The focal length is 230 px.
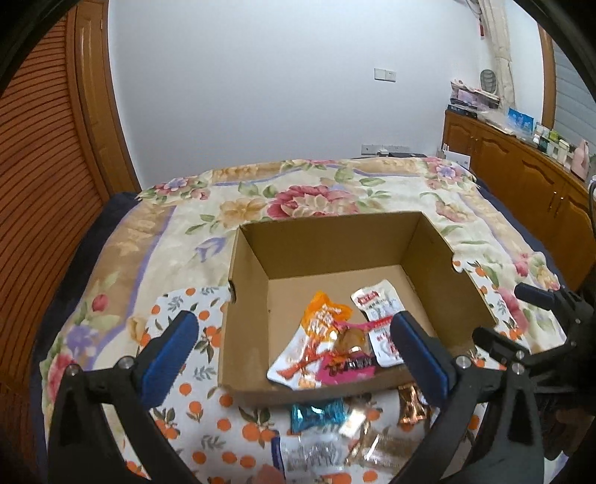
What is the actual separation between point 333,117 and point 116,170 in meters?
1.630

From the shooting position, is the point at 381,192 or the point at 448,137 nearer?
the point at 381,192

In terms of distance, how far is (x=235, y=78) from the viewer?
117.7cm

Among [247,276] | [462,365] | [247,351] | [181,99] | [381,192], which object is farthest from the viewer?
[181,99]

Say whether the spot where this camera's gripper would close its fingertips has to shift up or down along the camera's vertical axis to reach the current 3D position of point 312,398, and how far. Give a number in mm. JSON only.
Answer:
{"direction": "down", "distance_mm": 131}

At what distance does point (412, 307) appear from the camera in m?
0.351

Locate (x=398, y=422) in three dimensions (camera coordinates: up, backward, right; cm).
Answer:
(-23.3, -21.4, 13.7)

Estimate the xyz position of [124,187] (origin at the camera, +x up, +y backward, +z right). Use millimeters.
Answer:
(458, -1344, -1303)

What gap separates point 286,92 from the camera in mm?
1290

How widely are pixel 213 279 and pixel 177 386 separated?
0.791 feet

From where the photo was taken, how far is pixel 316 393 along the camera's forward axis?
0.191 metres

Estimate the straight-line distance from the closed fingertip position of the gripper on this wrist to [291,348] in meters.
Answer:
0.195

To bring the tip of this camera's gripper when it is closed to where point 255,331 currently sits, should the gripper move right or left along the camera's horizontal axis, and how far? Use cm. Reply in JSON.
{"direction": "left", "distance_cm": 5.4}

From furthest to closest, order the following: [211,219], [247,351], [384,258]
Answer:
1. [211,219]
2. [384,258]
3. [247,351]

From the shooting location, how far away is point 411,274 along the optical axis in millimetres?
388

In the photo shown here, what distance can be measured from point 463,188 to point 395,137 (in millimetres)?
1035

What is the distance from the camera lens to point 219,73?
113.3 centimetres

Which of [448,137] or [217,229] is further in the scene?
[448,137]

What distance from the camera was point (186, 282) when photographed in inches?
17.62

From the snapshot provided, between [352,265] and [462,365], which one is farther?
[352,265]

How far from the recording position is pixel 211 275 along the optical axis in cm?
46.8

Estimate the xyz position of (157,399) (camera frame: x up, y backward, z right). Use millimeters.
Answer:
(-58, -61, -53)

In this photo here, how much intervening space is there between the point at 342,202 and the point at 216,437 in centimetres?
65.5

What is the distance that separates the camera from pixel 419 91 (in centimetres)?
127.0

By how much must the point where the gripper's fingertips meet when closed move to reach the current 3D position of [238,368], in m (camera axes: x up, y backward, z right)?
(-0.090, -0.078, -0.059)

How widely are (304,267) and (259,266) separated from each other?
0.270 feet

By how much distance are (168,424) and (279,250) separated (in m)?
0.334
